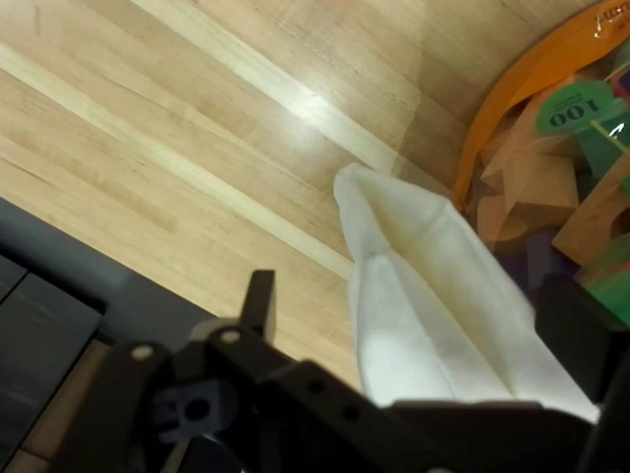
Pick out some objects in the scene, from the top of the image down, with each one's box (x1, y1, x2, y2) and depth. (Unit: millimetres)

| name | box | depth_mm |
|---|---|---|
| wooden toy block | [481, 76, 581, 191] | 298 |
| wooden toy block | [503, 154, 579, 231] | 290 |
| white cloth | [334, 165, 598, 422] | 160 |
| wooden toy block | [477, 195, 527, 253] | 330 |

